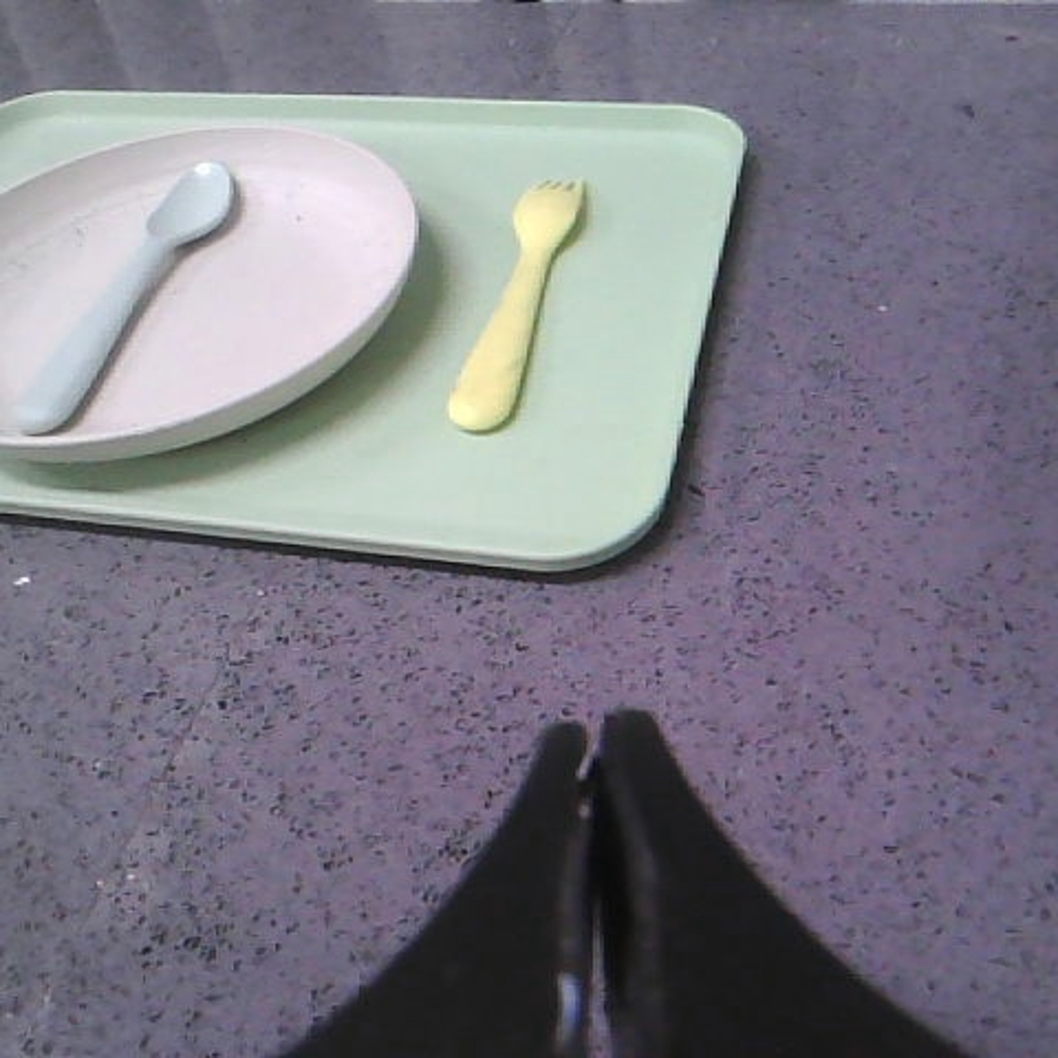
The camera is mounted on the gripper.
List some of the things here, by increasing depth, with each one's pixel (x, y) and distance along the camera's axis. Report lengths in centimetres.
1. yellow plastic fork: [488, 386]; 37.4 cm
2. light blue spoon: [201, 199]; 46.3 cm

